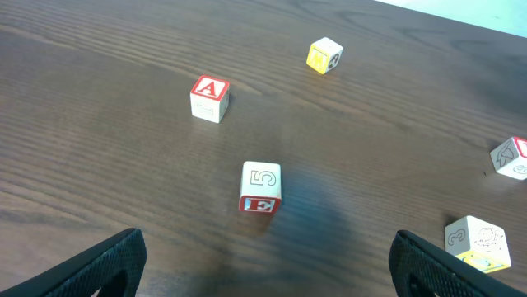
Q: Looking at the picture, what's the actual width of the cube at x=209, y=93?
A) 8 cm
B) 4 cm
A: B
Q: What depth does the camera see the cube at x=209, y=93 at?
A) 37 cm
B) 25 cm
C) 17 cm
A: B
Q: How far off is the drawing at x=459, y=233 from whoever took this picture?
A) 13 cm
B) 22 cm
C) 35 cm
A: B
